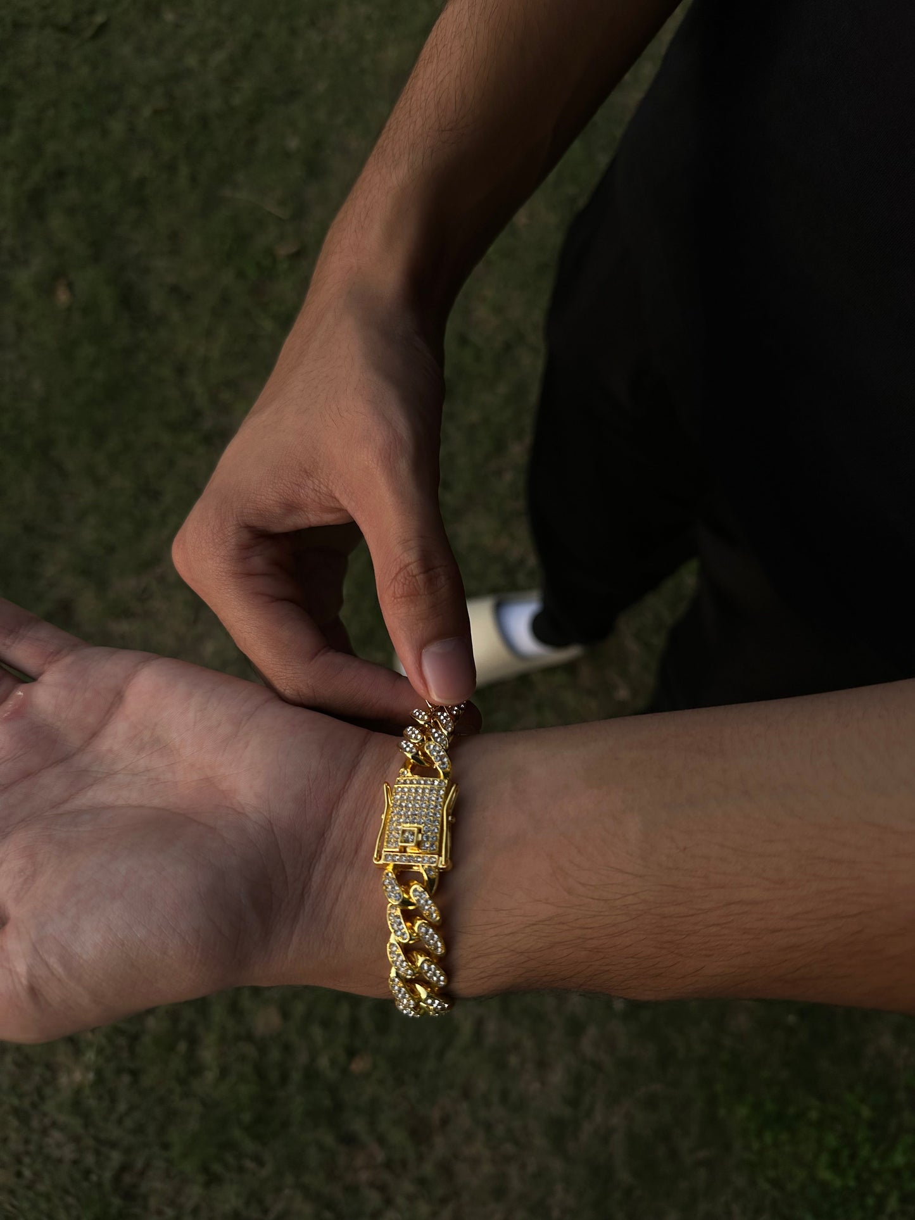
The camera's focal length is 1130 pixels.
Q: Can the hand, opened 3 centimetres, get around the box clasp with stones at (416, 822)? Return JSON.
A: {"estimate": true}
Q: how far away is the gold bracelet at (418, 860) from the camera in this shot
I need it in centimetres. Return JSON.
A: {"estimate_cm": 22.0}
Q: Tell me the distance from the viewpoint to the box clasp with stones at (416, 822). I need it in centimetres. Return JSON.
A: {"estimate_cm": 22.3}
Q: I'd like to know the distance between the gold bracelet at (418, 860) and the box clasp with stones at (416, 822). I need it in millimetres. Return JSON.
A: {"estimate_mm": 7}
